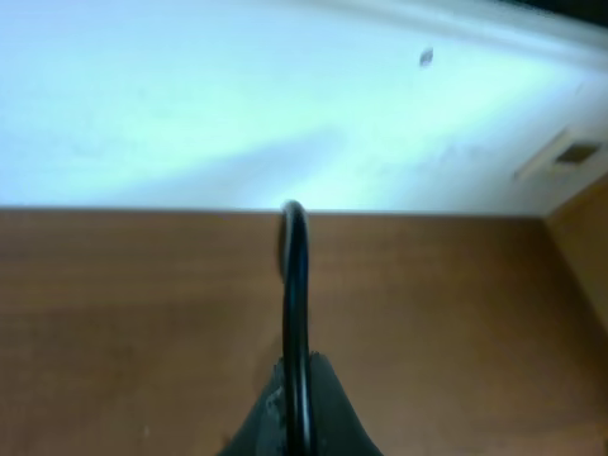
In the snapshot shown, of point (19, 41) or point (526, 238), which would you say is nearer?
point (19, 41)

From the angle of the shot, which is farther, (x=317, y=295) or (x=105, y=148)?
(x=317, y=295)

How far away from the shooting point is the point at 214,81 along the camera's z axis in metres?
0.464

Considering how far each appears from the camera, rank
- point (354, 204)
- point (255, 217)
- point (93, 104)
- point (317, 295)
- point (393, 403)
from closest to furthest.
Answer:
point (93, 104), point (393, 403), point (317, 295), point (255, 217), point (354, 204)

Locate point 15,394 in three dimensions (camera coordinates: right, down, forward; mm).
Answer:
(-322, 186, 461)

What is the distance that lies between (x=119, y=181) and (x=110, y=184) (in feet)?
0.044

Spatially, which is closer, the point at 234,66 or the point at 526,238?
the point at 234,66

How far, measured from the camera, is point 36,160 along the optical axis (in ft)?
1.673

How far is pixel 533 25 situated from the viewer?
523 millimetres

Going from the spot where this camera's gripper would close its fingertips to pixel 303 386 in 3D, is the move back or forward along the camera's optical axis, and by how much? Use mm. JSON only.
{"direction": "back", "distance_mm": 20}

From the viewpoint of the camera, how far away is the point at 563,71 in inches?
22.16

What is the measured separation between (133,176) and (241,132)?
165 millimetres

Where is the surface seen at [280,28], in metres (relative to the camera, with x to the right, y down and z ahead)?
(-0.024, -0.206, 0.423)

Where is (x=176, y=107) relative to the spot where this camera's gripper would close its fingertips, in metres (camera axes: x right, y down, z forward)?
(-0.150, -0.175, 0.388)

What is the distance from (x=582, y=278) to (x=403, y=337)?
505 millimetres

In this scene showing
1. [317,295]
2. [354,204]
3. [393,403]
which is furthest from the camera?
[354,204]

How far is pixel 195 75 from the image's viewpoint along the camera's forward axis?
1.485 feet

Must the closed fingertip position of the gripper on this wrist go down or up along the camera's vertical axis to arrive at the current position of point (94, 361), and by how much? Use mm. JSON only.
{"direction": "down", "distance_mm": 129}

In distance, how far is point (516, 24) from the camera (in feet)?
1.670

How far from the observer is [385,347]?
64.2 centimetres

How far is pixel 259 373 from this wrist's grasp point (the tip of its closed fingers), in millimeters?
496

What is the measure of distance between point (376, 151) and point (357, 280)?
0.217m

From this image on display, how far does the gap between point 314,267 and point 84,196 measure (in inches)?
14.15

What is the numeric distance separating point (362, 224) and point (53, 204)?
49.8 cm

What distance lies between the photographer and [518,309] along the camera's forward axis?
77.6cm

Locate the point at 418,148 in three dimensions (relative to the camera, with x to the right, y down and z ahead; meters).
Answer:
(0.181, -0.125, 0.647)

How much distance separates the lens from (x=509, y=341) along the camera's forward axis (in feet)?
2.385
